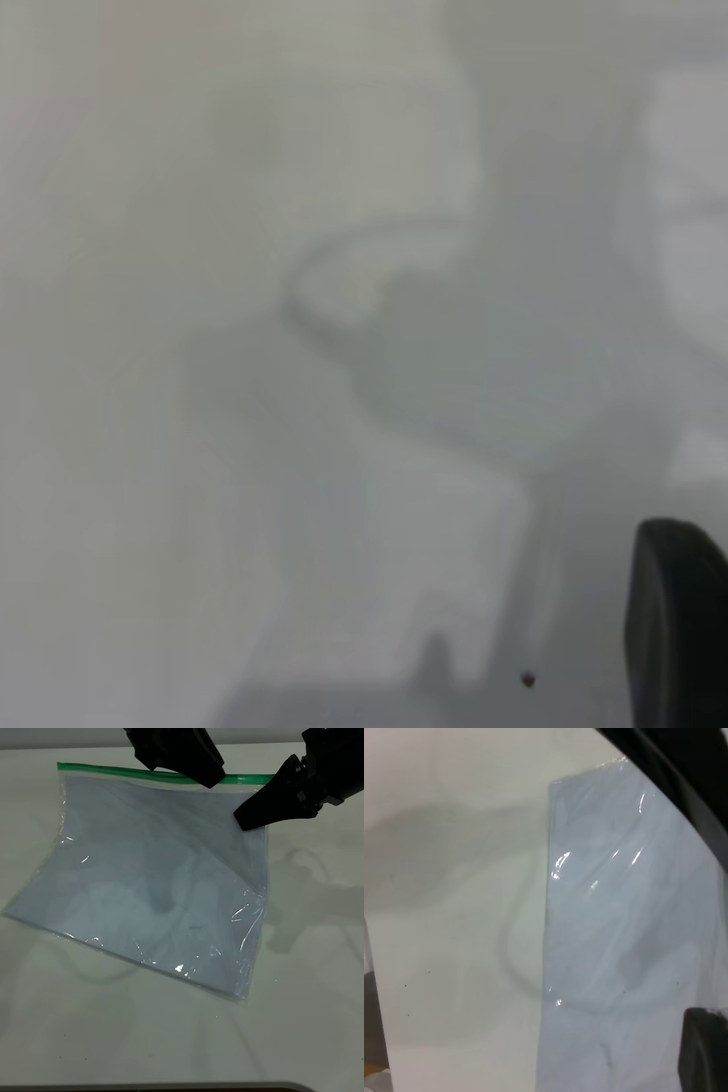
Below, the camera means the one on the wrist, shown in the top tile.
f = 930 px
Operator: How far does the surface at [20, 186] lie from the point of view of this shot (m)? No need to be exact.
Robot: It's 0.32 meters away.
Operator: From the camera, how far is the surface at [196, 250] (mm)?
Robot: Somewhere near 318 millimeters.
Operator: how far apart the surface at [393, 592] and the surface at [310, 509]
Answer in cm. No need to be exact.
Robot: Just about 4 centimeters.
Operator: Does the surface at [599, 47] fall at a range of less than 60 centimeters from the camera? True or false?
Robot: true
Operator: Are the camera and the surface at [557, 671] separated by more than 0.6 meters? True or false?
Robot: false
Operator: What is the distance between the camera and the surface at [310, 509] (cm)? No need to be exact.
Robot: The surface at [310, 509] sits about 29 centimeters away.
